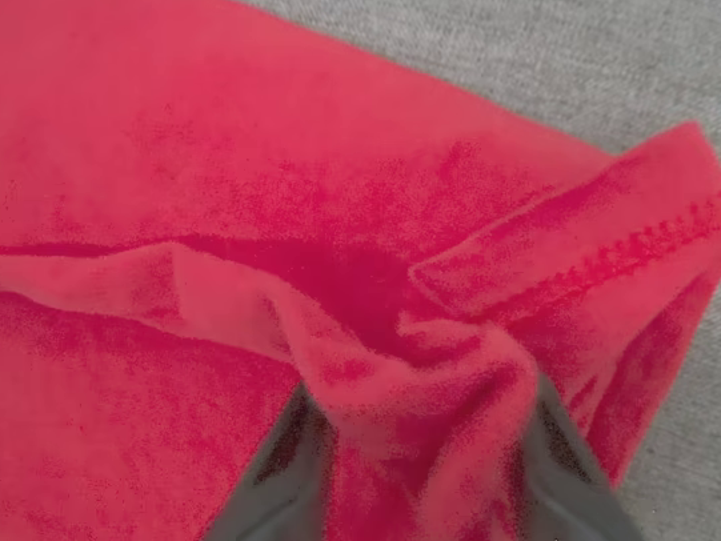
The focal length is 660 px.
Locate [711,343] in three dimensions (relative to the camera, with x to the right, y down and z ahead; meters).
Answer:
(0.068, 0.014, 0.125)

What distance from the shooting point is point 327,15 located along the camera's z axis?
0.14m

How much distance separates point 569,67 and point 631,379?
0.210 ft

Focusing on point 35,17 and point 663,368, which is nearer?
point 663,368

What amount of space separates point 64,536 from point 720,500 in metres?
0.14

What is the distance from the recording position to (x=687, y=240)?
0.388 feet

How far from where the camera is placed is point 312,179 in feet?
0.47

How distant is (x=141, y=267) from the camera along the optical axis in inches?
5.73

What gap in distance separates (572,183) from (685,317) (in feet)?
0.11

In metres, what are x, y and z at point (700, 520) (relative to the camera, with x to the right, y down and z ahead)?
(0.066, 0.048, 0.124)

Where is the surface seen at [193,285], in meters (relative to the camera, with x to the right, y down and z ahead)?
(-0.033, 0.003, 0.138)

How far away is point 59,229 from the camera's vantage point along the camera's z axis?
155mm

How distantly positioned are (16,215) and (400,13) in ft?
0.32

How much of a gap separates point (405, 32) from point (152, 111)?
0.06 m

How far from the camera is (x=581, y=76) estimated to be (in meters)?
0.13

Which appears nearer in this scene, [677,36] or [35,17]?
[677,36]

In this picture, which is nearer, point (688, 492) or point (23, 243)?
point (688, 492)

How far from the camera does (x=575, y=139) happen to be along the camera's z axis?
0.13 m

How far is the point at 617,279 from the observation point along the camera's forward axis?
4.73 inches

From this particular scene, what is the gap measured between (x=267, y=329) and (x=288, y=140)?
41 millimetres

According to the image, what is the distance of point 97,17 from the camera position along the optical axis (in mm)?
157
